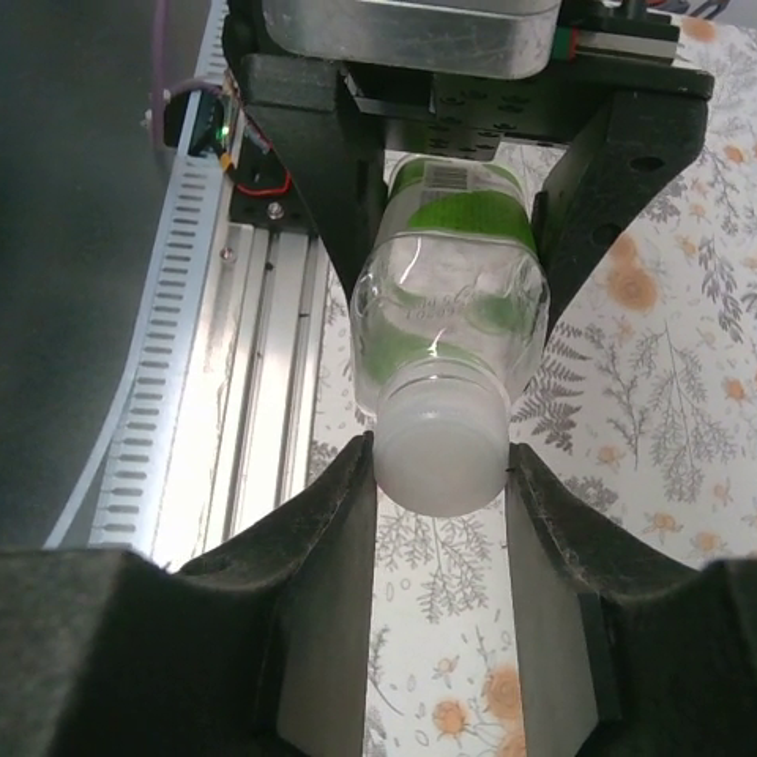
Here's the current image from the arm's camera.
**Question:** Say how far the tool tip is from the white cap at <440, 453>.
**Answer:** 1.2cm

